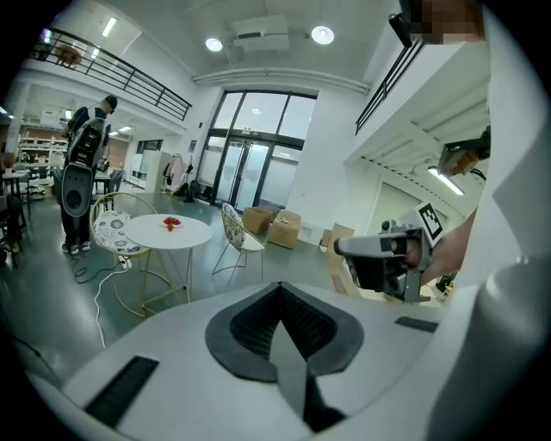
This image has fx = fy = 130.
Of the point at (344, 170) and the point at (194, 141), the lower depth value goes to the point at (344, 170).
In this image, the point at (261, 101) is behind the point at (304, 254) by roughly 0.93 m.
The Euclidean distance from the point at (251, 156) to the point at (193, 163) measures 2.09 m.
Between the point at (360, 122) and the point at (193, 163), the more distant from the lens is the point at (193, 163).
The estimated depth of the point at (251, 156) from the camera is 3.84 m.
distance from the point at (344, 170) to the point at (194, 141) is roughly 5.03 m
